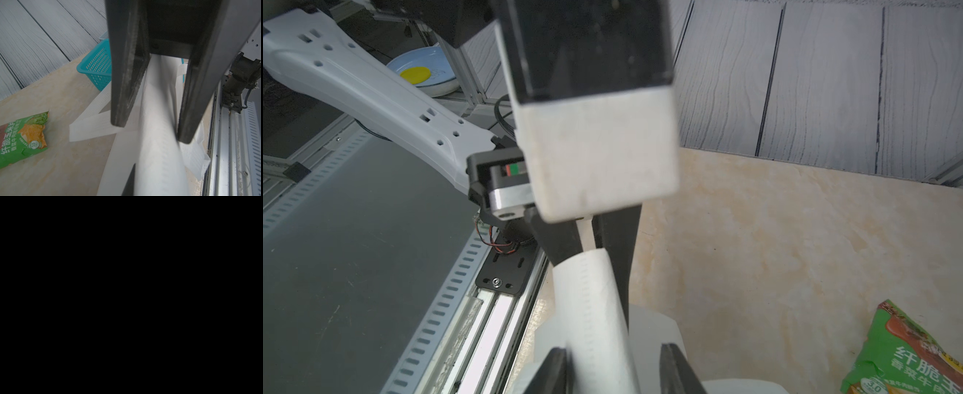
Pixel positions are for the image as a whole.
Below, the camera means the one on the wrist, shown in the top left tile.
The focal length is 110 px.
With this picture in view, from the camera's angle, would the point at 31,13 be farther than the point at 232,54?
Yes

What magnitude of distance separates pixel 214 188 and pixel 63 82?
0.602 m

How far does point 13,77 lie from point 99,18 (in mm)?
512

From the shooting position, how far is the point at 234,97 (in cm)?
36.7

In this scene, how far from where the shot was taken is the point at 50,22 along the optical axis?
52.6 cm

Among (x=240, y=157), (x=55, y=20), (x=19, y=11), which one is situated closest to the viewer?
(x=240, y=157)

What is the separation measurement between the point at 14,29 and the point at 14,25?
0.012m

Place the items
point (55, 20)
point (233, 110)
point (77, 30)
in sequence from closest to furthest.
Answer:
point (233, 110) → point (55, 20) → point (77, 30)

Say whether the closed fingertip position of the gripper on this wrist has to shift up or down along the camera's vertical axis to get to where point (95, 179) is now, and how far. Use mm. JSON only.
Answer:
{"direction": "down", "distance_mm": 121}

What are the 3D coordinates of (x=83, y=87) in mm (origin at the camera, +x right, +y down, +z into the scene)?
(-187, -37, 468)

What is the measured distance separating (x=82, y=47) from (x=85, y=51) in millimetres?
23

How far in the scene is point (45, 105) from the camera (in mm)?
415

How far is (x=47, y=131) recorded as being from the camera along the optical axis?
0.347 meters

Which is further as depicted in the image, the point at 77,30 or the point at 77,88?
the point at 77,30

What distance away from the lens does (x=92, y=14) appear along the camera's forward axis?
665mm

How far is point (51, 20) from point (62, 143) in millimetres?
498

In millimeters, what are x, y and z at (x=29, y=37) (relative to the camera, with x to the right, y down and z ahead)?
(-388, -219, 487)

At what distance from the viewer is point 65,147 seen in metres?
0.310

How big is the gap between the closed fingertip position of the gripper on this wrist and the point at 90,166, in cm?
23.5

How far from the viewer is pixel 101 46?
49.2 cm

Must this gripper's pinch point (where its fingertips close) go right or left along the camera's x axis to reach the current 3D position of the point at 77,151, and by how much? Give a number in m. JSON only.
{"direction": "left", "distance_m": 0.149}

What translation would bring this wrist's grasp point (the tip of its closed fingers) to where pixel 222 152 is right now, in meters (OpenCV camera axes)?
(0.241, 0.082, 0.176)

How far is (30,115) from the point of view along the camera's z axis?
390mm

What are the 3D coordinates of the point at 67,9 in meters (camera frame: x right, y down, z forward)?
(-0.287, -0.382, 0.567)

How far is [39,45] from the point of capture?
514 millimetres

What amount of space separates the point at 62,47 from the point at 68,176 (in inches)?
21.39

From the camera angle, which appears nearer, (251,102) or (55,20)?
(251,102)
